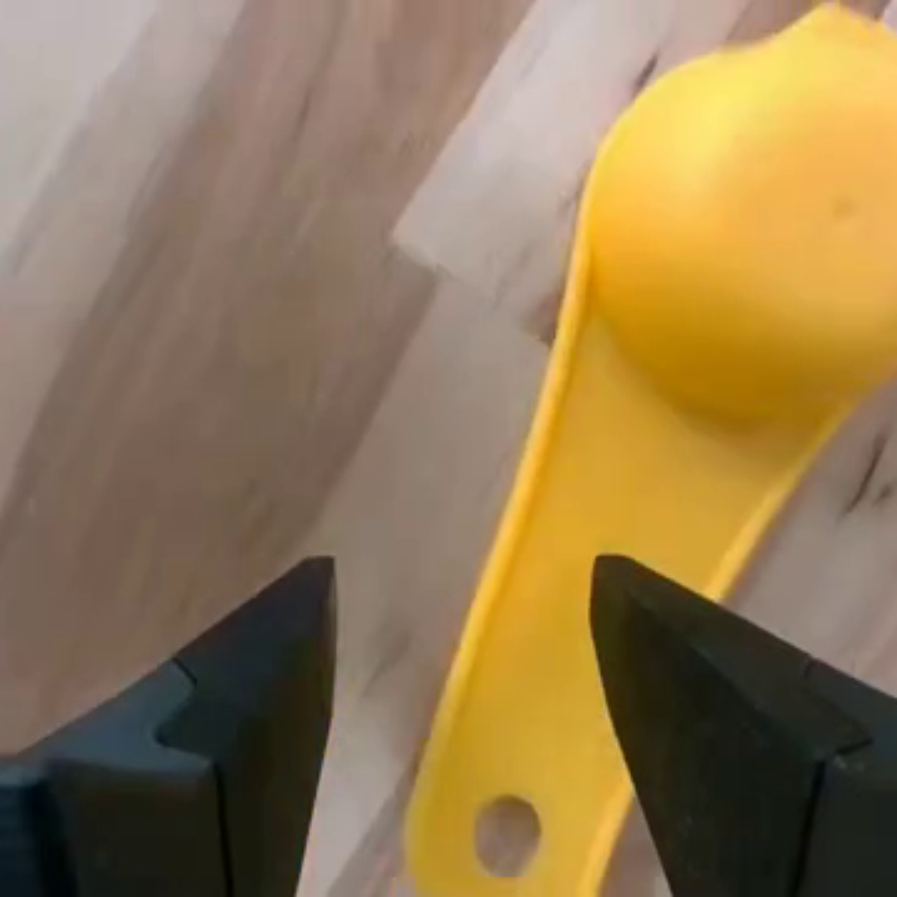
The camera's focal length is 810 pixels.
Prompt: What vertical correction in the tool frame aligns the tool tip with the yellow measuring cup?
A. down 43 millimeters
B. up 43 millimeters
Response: B

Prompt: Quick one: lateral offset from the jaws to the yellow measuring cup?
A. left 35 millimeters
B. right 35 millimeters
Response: B

